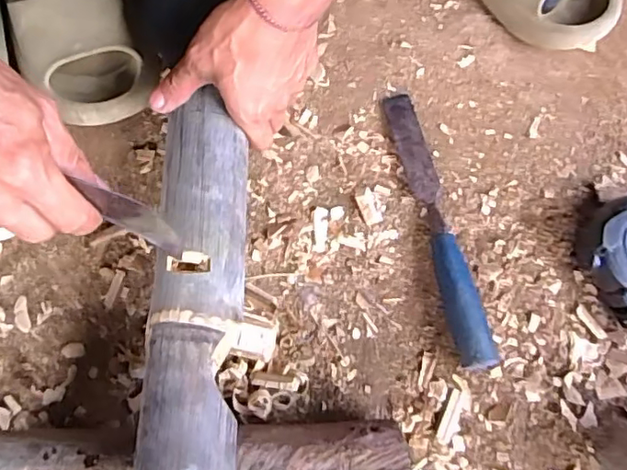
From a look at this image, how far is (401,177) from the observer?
48.4 centimetres

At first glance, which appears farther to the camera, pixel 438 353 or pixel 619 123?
pixel 619 123

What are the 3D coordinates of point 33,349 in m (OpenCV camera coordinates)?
(-0.216, 0.089, 0.434)

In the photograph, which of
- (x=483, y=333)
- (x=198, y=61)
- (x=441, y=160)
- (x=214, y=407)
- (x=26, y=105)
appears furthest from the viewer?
(x=441, y=160)

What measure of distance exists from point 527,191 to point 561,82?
4.34 inches

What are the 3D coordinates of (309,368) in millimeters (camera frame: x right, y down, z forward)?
(-4, 100, 443)

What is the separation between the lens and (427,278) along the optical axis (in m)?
0.464

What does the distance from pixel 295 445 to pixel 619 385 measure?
24.1 cm

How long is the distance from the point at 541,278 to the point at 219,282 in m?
0.256

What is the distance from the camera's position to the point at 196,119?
1.334 ft

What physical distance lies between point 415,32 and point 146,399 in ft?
1.257

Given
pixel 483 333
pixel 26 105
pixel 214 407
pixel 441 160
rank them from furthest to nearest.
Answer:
pixel 441 160
pixel 483 333
pixel 214 407
pixel 26 105

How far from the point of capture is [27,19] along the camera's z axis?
0.452m

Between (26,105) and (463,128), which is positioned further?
(463,128)

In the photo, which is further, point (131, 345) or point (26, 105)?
point (131, 345)

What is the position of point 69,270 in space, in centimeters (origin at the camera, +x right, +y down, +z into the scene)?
(-19.5, 2.9, 44.8)

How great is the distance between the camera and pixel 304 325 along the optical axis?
0.451 m

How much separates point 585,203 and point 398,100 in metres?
0.172

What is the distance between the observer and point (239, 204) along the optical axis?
0.398 metres

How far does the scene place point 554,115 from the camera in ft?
1.645

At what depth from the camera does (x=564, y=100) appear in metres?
0.505

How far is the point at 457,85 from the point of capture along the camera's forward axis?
0.507 meters

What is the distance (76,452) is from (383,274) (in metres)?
0.253
